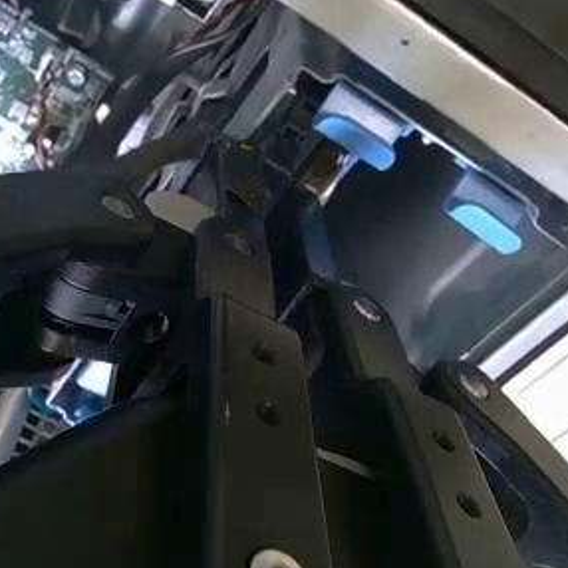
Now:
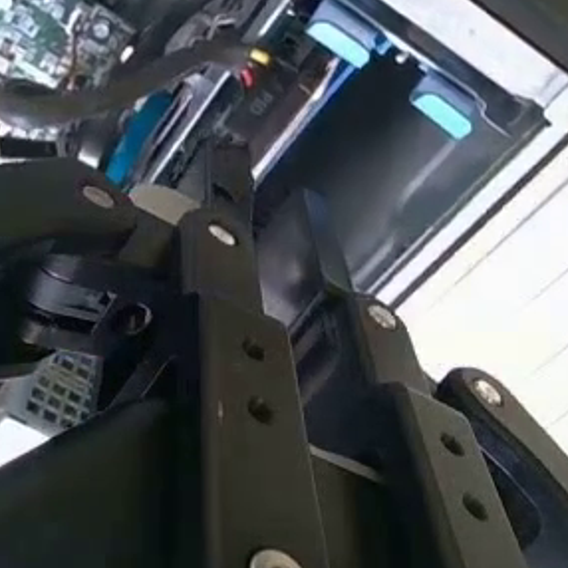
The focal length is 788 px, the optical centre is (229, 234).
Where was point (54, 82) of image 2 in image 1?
[24, 133]
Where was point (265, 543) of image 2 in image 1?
on the gripper
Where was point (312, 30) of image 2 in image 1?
[320, 126]
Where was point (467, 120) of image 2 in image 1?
[517, 234]
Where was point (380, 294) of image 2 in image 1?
hidden
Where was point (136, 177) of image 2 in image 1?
hidden
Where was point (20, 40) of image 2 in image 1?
out of view
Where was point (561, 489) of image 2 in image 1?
on the gripper
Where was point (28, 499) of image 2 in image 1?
on the gripper
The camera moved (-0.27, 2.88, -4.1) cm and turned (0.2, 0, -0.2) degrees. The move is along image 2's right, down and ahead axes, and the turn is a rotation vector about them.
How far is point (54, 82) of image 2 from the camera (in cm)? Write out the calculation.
In image 1: (24, 133)
Lens distortion: small
Without the rotation = (24, 133) rotated by (-0.2, 0, 0.2) degrees = (24, 135)
Parallax in y = 135 - 82 = 53 px
Pixels from centre = 135 - 234 = -99 px
Depth = (focal length * move down - pixels from centre * move ahead) / parallax = (788 * 2.88 - (-99) * (-4.1)) / 53 = (2269.44 - 405.9) / 53 = 1863.54 / 53 = 35.2 cm
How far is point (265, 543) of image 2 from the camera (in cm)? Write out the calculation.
In image 1: it moves with the camera, so can't triangulate
Depth ~ 6.7 cm
